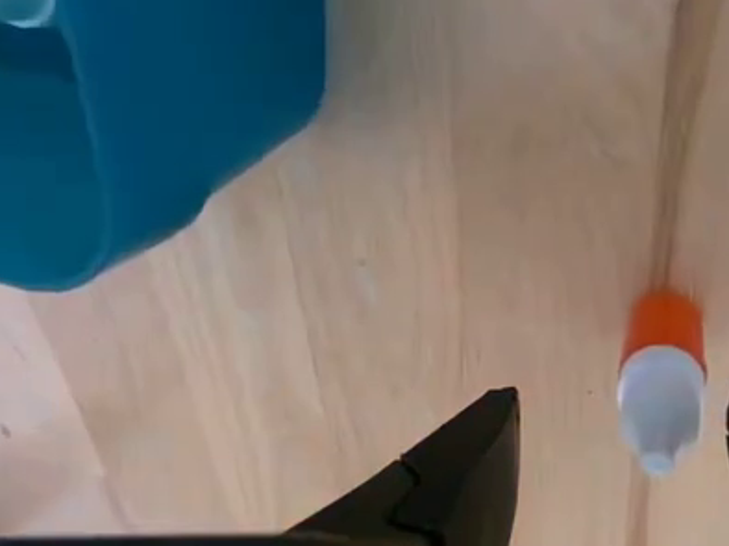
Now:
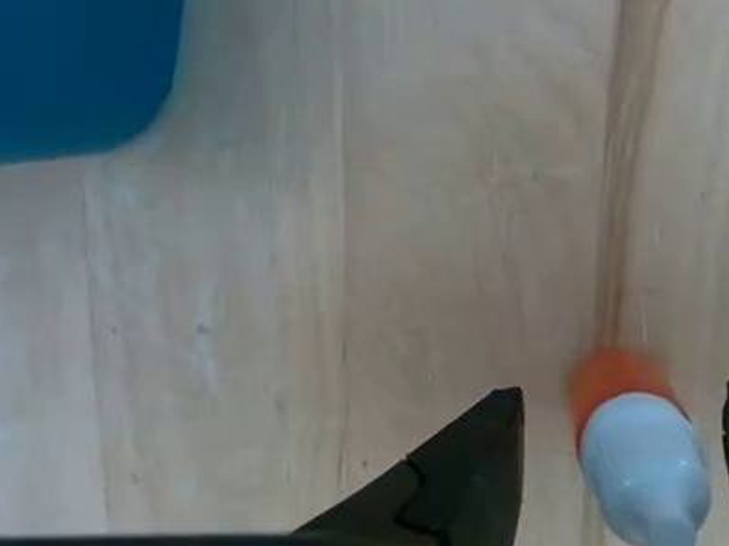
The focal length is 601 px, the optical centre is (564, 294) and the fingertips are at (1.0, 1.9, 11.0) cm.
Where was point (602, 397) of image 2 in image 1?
[639, 345]
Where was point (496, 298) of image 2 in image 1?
[572, 247]
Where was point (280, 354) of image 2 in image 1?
[414, 280]
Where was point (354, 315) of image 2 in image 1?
[466, 255]
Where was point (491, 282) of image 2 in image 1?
[568, 234]
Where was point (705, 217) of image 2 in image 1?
out of view
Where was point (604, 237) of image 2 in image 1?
[658, 203]
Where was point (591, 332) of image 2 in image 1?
[646, 276]
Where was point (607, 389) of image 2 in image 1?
[645, 335]
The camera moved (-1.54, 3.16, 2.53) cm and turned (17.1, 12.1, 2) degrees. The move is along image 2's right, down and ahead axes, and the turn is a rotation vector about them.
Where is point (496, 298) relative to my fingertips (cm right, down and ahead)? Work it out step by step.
In image 1: (572, 247)
Lens distortion: small
Without the rotation = (572, 247) rotated by (-17.1, -12.1, -2) degrees = (443, 432)
Parallax in y = 432 - 298 = 134 px
Pixels from centre = 432 - 294 = 138 px
Depth = (focal length · move down - pixels from centre · move ahead) / parallax = (601 · 3.16 - 138 · 2.53) / 134 = (1899.16 - 349.14) / 134 = 1550.02 / 134 = 11.6 cm
Right of the camera = (x - centre x) · depth / focal length = (496 - 564) · 11.6 / 601 = -1.3 cm
Down from the camera = (y - centre y) · depth / focal length = (298 - 294) · 11.6 / 601 = 0.1 cm
Offset = (right, down, depth) - fingertips = (-1.3, 0.1, 11.6) - (1.0, 1.9, 11.0) = (-2.3, -1.8, 0.6) cm
Between the fingers? maybe
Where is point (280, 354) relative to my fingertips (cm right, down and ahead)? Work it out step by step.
In image 1: (414, 280)
Lens distortion: small
Without the rotation = (414, 280) rotated by (-17.1, -12.1, -2) degrees = (262, 479)
Parallax in y = 479 - 354 = 125 px
Pixels from centre = 479 - 294 = 185 px
Depth = (focal length · move down - pixels from centre · move ahead) / parallax = (601 · 3.16 - 185 · 2.53) / 125 = (1899.16 - 468.05) / 125 = 1431.11 / 125 = 11.4 cm
Right of the camera = (x - centre x) · depth / focal length = (280 - 564) · 11.4 / 601 = -5.4 cm
Down from the camera = (y - centre y) · depth / focal length = (354 - 294) · 11.4 / 601 = 1.1 cm
Offset = (right, down, depth) - fingertips = (-5.4, 1.1, 11.4) - (1.0, 1.9, 11.0) = (-6.4, -0.8, 0.4) cm
Between the fingers? no
